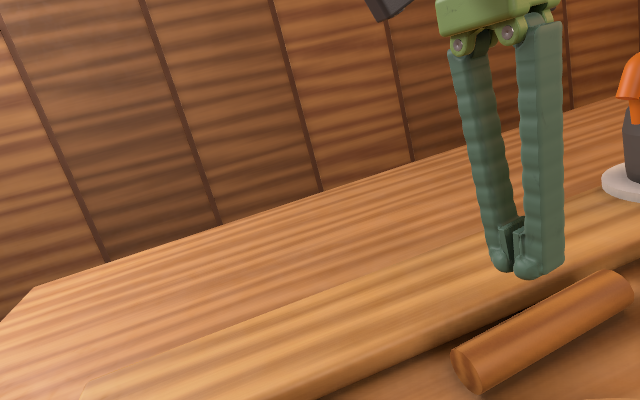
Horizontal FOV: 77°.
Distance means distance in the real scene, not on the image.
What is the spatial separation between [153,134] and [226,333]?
4.546ft

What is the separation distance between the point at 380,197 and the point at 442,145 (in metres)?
1.211

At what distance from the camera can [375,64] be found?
1.894 meters

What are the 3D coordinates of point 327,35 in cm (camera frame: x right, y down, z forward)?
(3.4, -73.5, 180.7)

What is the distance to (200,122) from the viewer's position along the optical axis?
174.1cm

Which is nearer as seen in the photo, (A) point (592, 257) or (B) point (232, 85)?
(A) point (592, 257)

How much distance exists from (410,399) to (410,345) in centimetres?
5.7

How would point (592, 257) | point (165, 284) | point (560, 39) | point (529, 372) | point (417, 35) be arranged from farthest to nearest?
point (417, 35)
point (165, 284)
point (592, 257)
point (529, 372)
point (560, 39)

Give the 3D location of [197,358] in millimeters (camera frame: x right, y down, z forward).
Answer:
(-148, 191, 488)

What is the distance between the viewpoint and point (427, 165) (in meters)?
1.168

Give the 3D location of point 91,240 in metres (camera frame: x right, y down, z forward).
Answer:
(-0.974, 0.173, 1.724)

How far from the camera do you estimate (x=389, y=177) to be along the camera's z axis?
1.151 meters

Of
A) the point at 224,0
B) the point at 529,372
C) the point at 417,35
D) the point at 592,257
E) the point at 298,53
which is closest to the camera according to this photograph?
the point at 529,372

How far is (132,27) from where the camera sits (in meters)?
1.598

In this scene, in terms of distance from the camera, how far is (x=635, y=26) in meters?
2.246

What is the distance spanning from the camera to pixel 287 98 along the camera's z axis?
1.818 metres

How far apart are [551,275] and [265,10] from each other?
1.611 meters

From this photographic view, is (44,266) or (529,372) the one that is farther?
(44,266)

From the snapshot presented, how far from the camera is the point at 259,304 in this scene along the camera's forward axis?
648 millimetres

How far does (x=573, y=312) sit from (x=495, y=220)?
14.1 cm

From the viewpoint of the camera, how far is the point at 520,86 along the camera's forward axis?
0.937 ft

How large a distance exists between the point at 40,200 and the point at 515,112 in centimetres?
228.3

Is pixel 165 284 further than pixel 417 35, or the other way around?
pixel 417 35
